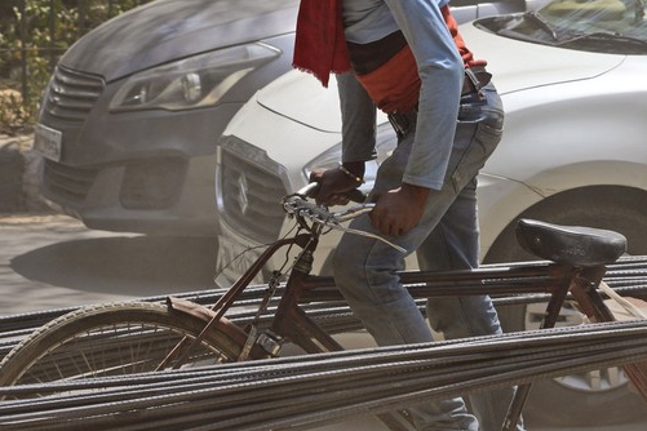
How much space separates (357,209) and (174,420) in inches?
40.7

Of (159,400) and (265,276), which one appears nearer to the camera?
(159,400)

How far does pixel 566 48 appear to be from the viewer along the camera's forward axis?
12071 millimetres

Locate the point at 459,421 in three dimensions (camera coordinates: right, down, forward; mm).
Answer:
(285, 432, 8095)

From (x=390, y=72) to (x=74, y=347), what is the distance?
0.94 meters

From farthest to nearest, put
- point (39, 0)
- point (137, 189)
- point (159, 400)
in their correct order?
point (39, 0) > point (137, 189) > point (159, 400)

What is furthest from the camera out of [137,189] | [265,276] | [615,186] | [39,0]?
[39,0]

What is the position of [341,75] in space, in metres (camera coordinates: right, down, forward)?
(0.04, -0.31, 8.57)

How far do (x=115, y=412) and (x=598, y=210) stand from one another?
4.31 meters

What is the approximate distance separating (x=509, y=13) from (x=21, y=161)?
14.1ft

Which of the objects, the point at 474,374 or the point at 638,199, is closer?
the point at 474,374

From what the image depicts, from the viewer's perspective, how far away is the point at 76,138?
51.0ft

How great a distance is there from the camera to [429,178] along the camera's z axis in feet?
26.3

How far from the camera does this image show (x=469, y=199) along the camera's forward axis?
29.0 feet

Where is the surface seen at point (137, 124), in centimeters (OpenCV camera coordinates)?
(-74, -36, 1527)

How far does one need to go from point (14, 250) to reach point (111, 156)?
1.71m

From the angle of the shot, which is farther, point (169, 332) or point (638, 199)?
point (638, 199)

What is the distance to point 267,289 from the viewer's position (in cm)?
828

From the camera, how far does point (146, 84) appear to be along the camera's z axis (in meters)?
15.4

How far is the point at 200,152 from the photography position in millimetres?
15026

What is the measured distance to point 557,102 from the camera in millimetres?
11279

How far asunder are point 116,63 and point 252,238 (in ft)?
13.2

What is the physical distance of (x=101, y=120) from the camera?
15.4 m
